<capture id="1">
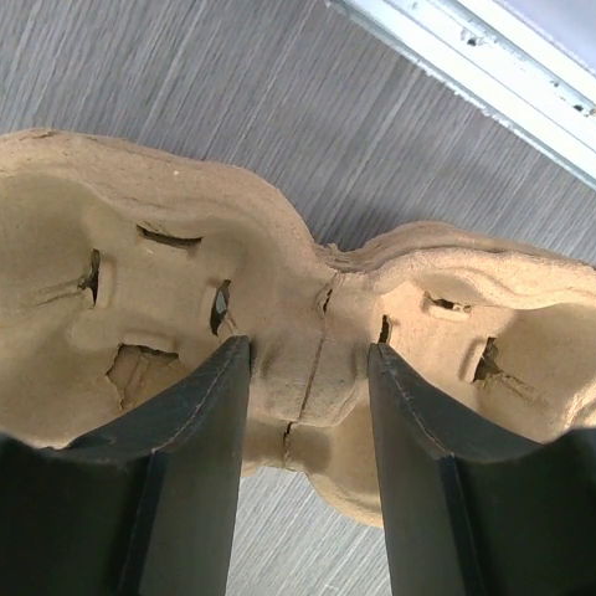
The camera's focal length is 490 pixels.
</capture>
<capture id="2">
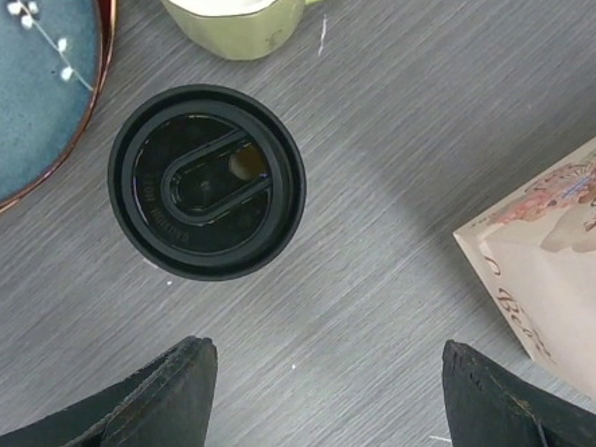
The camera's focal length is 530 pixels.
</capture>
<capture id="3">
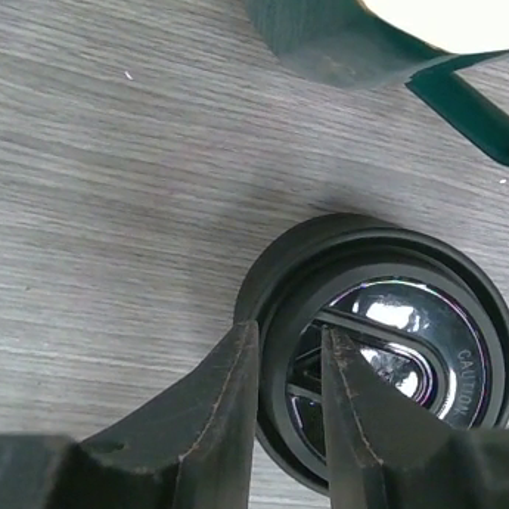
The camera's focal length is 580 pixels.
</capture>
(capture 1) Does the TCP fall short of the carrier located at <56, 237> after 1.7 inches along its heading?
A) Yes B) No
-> B
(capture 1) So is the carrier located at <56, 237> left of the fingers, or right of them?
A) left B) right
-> A
